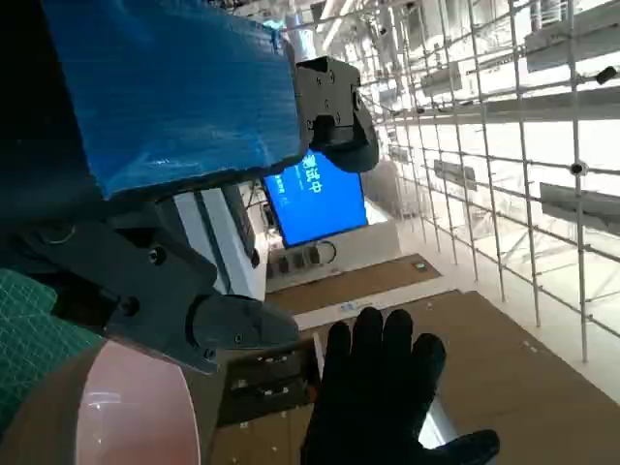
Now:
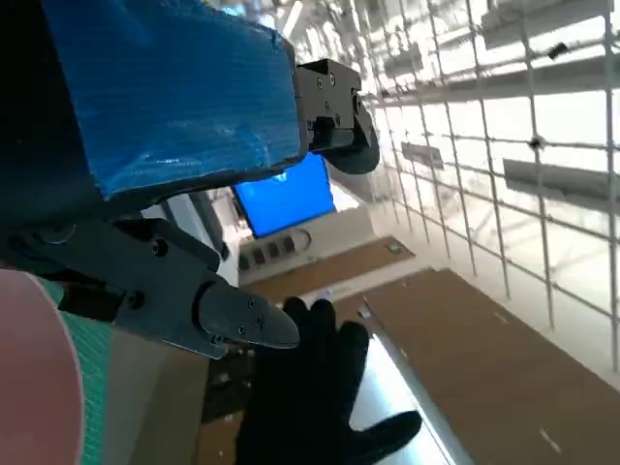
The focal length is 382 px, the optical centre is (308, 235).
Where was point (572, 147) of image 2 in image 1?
[615, 175]
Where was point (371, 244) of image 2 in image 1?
[397, 261]
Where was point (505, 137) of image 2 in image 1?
[543, 160]
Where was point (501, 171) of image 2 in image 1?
[537, 195]
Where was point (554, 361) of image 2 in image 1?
[587, 398]
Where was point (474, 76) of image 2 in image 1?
[514, 97]
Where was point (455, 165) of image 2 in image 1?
[489, 186]
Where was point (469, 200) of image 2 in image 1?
[502, 222]
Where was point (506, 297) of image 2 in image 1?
[535, 326]
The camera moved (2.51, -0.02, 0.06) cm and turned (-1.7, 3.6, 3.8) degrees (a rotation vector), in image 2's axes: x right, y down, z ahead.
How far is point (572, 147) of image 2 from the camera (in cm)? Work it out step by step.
Same point in image 1: (615, 175)
Lens distortion: small
With the camera's turn undone = (615, 175) rotated by (1.7, -3.6, -3.8) degrees = (574, 148)
Parallax in x = 574 − 572 = 2 px, too small to triangulate
Depth by eye ≈ 256.0 cm
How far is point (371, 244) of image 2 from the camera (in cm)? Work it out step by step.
Same point in image 1: (397, 261)
Lens distortion: small
With the camera's turn undone = (397, 261) rotated by (1.7, -3.6, -3.8) degrees = (373, 244)
Parallax in x = 373 − 371 = 2 px, too small to triangulate
Depth by eye ≈ 479.0 cm
